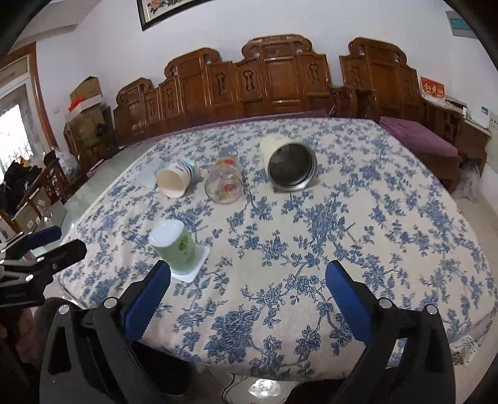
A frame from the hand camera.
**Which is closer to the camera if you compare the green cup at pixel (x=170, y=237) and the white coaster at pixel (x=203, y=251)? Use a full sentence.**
Comparing how far the green cup at pixel (x=170, y=237) and the white coaster at pixel (x=203, y=251) are from the camera, the nearer is the green cup.

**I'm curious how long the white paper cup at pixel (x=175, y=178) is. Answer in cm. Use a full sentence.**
At full length, the white paper cup at pixel (x=175, y=178) measures close to 9.3 cm.

